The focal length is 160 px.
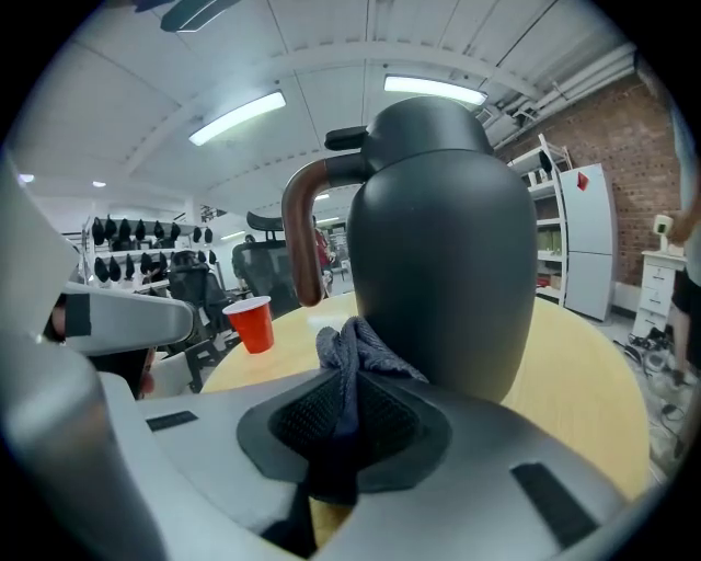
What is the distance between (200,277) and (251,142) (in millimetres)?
2323

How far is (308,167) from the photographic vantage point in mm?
108

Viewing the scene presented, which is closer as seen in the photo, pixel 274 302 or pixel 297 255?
pixel 297 255

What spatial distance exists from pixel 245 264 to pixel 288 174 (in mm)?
3615

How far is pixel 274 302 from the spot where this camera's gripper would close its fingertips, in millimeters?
841

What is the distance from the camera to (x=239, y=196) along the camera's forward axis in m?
3.603

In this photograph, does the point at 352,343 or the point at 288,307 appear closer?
the point at 352,343

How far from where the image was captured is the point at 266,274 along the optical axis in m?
0.851

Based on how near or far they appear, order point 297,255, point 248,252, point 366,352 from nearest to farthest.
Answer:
point 366,352 → point 297,255 → point 248,252

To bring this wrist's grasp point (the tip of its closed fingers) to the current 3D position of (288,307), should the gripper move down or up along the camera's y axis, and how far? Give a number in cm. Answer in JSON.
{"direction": "down", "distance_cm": 7.1}

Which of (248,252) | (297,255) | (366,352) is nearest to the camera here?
(366,352)

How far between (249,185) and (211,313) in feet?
11.223

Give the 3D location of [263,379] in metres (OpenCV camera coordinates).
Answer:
(-0.109, 0.119, 0.179)

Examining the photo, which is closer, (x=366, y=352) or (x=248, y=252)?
(x=366, y=352)

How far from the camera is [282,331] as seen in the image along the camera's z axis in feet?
1.030

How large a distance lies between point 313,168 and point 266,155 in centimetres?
354.8

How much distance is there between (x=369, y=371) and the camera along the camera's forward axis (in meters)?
0.101

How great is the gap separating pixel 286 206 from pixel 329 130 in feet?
10.391

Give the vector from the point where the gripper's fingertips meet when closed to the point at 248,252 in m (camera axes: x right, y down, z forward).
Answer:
(-0.541, -0.229, 0.698)

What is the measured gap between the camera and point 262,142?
2.024 meters

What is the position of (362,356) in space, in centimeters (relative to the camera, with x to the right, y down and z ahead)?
(0.8, 4.7, 10.4)

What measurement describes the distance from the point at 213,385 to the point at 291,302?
77.2 cm

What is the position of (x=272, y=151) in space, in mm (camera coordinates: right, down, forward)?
(-1386, -2381, 2333)

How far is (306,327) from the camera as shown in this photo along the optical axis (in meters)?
0.323

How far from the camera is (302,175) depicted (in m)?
0.108

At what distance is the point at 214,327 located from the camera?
1314 mm
